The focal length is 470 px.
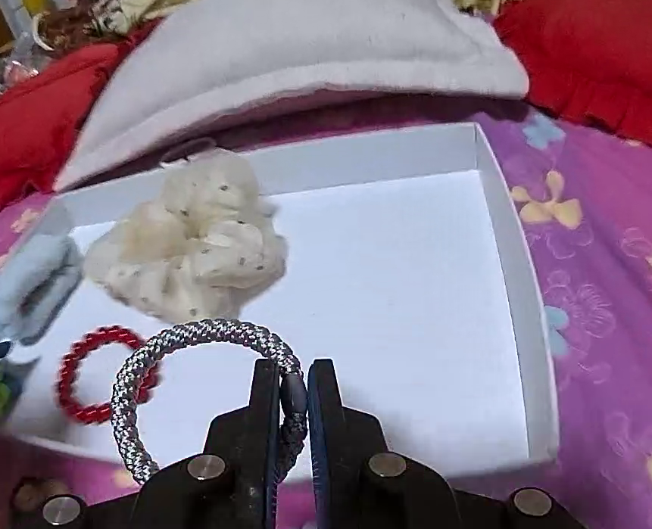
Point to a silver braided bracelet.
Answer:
(157, 363)

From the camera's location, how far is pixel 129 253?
0.26 m

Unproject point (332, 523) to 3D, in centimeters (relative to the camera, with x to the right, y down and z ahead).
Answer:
(0.2, 4.4, 7.1)

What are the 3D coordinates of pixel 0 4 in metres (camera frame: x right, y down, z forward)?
(-0.889, -0.732, 0.912)

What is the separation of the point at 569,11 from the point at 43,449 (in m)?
0.49

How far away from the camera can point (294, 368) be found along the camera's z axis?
12.4cm

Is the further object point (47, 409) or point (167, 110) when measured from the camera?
point (167, 110)

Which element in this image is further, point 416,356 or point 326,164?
point 326,164

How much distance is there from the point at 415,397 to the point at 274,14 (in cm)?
31.6

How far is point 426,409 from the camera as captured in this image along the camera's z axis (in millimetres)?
183

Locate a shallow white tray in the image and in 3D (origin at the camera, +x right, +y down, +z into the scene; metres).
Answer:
(506,265), at (0.089, 0.001, 0.218)

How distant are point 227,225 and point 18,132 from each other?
382 mm

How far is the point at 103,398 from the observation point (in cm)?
21.8

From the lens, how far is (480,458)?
16.2 centimetres

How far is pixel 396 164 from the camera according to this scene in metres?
0.29

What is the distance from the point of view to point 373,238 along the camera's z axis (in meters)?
0.26

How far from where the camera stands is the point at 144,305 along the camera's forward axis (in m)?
0.24

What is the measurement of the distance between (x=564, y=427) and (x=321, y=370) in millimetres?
112
